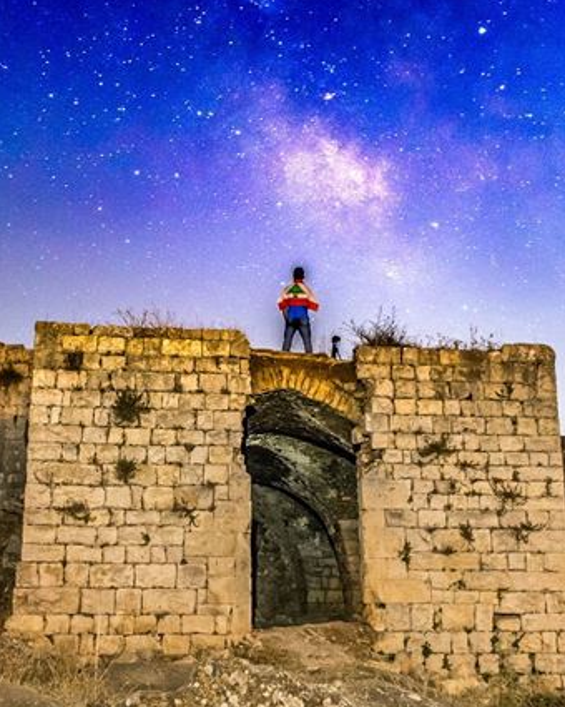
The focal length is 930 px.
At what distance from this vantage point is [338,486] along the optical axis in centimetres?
1337

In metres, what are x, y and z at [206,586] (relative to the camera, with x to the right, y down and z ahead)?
(-0.78, 2.39, 9.64)

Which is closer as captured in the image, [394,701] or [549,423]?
[394,701]

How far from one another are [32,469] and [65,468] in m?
0.34

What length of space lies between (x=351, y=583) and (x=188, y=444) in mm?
3292

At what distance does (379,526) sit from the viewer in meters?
10.2

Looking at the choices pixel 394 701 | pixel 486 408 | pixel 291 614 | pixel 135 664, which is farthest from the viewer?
pixel 291 614

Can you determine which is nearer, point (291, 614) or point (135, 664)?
point (135, 664)

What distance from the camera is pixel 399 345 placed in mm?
10837

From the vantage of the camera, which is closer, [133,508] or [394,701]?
[394,701]

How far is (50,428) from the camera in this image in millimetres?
9863

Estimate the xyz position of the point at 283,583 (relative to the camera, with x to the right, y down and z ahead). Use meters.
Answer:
(0.01, 4.08, 16.73)

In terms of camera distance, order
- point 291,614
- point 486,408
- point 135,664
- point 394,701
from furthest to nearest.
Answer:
point 291,614, point 486,408, point 135,664, point 394,701

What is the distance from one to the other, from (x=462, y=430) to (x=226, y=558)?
3.04m

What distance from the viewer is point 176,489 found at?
9846 mm

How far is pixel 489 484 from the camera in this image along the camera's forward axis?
10.5 meters

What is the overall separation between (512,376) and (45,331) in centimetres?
535

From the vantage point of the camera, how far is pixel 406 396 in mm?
10644

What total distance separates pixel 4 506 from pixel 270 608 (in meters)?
6.15

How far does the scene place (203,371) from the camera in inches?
403

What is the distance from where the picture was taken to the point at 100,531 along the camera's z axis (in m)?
9.66

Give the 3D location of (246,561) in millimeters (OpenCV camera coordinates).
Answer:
(-373, 2166, 9789)

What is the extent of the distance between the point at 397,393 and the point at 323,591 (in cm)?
642
